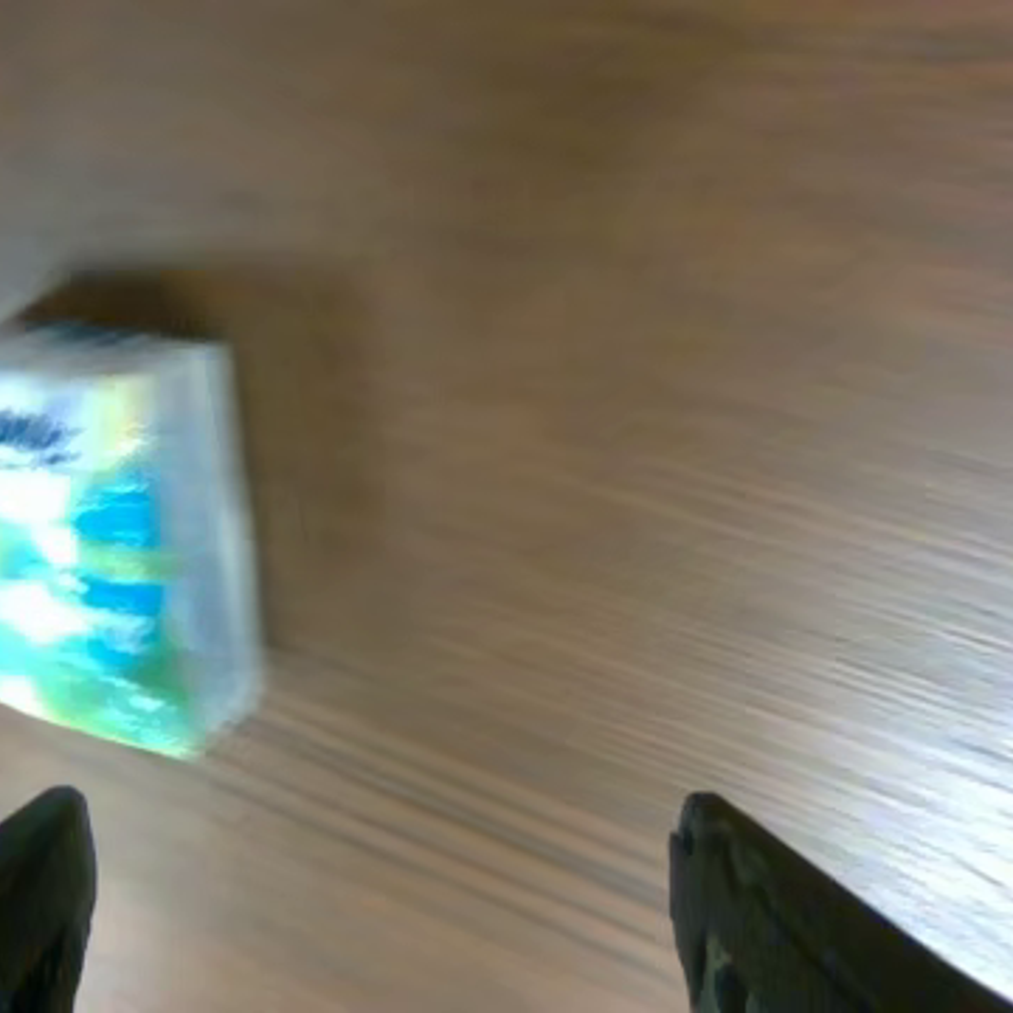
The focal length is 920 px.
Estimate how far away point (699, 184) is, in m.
0.12
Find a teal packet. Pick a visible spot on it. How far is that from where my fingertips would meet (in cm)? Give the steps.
Where the fingertips would meet: pixel (375, 838), depth ~ 9.5 cm
Teal packet: pixel (68, 417), depth ~ 14.4 cm
Forward = object depth - fingertip depth = 14.4 - 9.5 = 4.9 cm
Right of the fingertips ~ -4.8 cm
Down from the fingertips ~ -4.8 cm
Straight-line distance = sqrt(forward**2 + right**2 + down**2) = sqrt(4.9**2 + (-4.8)**2 + (-4.8)**2) = 8.4 cm
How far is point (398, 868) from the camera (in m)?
0.20
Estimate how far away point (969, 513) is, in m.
0.13
